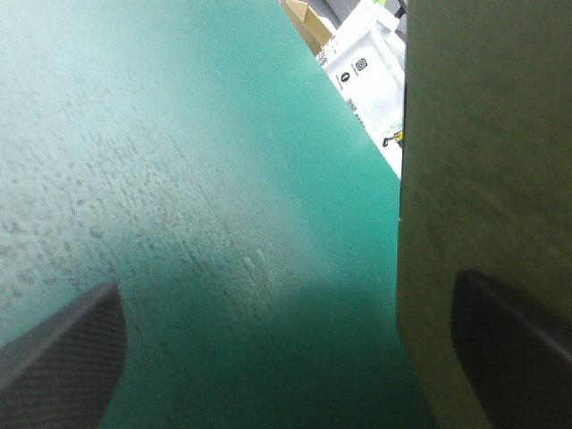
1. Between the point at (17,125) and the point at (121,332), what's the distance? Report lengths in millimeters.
230 mm
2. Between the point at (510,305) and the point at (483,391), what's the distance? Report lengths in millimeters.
25 mm
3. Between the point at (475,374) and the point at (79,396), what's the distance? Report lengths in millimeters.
91 mm
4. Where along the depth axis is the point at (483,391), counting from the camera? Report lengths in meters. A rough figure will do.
0.10 m
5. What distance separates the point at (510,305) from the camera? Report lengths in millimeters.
95 mm
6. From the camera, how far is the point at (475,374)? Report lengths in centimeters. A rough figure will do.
11 cm
